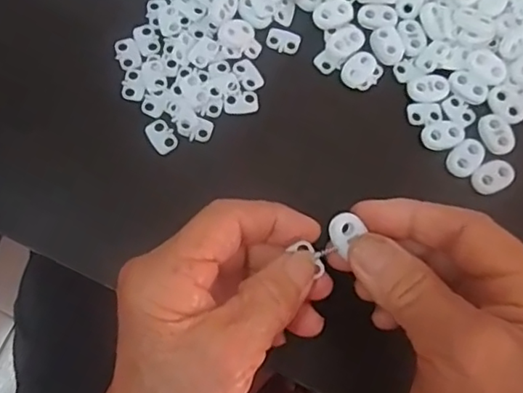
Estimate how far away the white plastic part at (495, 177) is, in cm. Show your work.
Edge pixels: (470, 177), (515, 177)
Real span ≈ 2.3 cm
Apparent span = 515 − 470 = 45 px
Focal length ≈ 580 px
Depth = focal length × real span ÷ apparent span = 580 × 2.3 ÷ 45 = 29.6 cm
